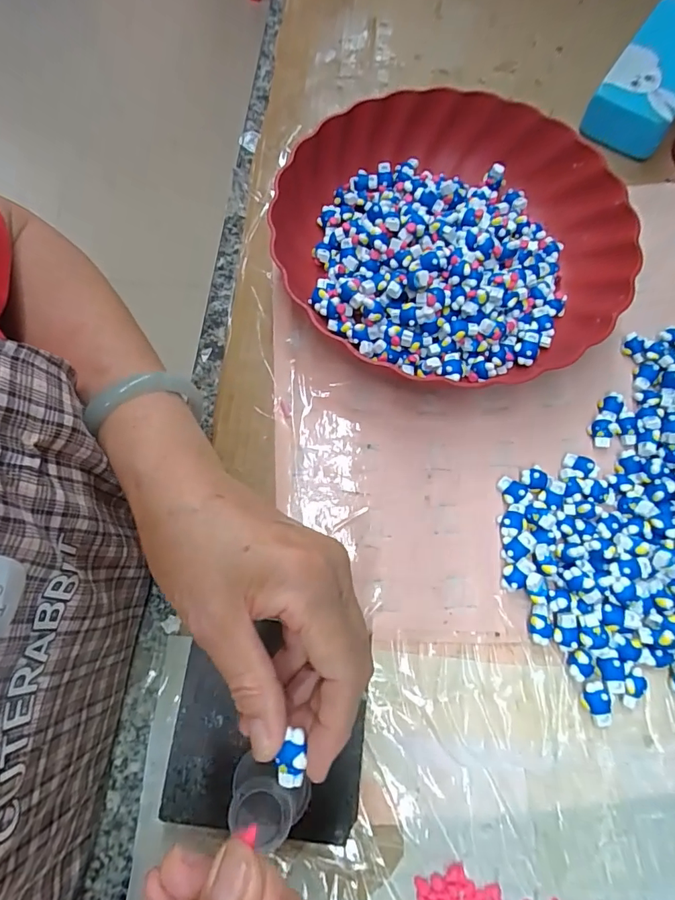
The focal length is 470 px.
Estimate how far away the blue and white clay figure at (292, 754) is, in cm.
18.6
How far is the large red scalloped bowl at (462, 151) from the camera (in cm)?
34.8
